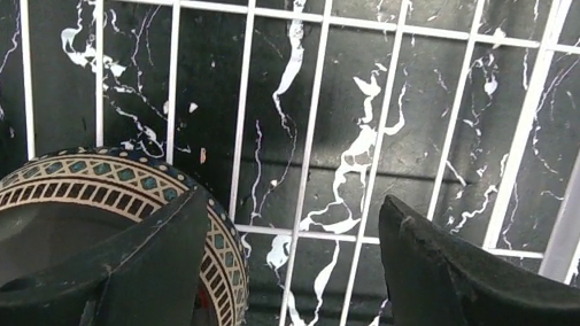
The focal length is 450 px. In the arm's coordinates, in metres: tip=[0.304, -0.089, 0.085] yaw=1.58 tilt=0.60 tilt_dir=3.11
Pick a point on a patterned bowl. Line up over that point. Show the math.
Patterned bowl: pixel (110, 184)
Going straight down, the gripper lands at: (289, 146)
Gap right in the image ≈ -0.059 m
Gap up in the image ≈ 0.007 m (as if seen from straight overhead; perspective puts the point's pixel below the landing spot)
Image right, in the arm's axes = (cos(yaw), sin(yaw)) = (cos(1.58), sin(1.58)) = (-0.009, 1.000)
Image up, in the arm's axes = (-sin(yaw), cos(yaw)) = (-1.000, -0.009)
Move = gap right * image right + gap up * image up = -0.059 * (-0.009, 1.000) + 0.007 * (-1.000, -0.009) = (-0.006, -0.059) m
New position = tip + move = (0.304, -0.089) + (-0.006, -0.059) = (0.298, -0.148) m
Distance to move = sqrt((-0.006)^2 + (-0.059)^2) = 0.059 m
Lined up already (within 0.02 m)? 0.059 >= 0.02, so no
